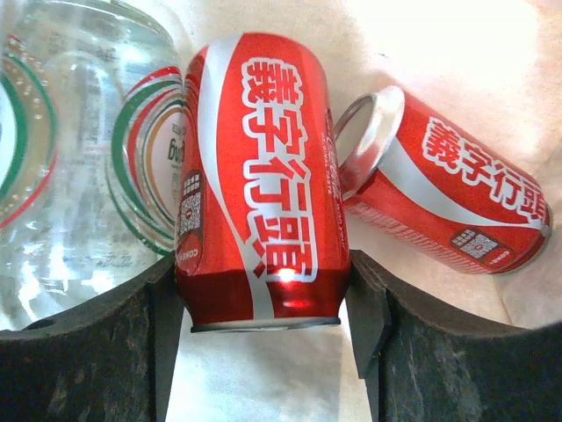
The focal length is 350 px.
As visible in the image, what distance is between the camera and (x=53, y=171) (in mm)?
131

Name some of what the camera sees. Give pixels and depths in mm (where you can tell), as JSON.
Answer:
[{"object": "red can", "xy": [255, 176], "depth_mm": 112}, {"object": "clear bottle", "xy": [80, 158]}]

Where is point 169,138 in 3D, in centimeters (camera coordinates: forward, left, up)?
(14.3, 4.7, 3.1)

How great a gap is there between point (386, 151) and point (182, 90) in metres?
0.091

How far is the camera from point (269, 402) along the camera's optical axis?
224mm

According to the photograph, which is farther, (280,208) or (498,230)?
(498,230)

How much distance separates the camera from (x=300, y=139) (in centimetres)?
12.0

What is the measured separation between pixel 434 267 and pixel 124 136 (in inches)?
7.39

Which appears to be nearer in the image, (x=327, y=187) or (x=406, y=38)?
(x=327, y=187)

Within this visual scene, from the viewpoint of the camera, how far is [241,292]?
10.4 centimetres

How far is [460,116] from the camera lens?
22.1cm

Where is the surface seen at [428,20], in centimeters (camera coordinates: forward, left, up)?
(20.6, -8.7, 11.5)

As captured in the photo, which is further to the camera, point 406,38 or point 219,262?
point 406,38

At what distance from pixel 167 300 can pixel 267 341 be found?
0.118 m

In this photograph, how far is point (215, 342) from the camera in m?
0.207

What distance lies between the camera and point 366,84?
20.3cm

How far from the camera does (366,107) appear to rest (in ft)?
0.561

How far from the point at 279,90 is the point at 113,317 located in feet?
0.295
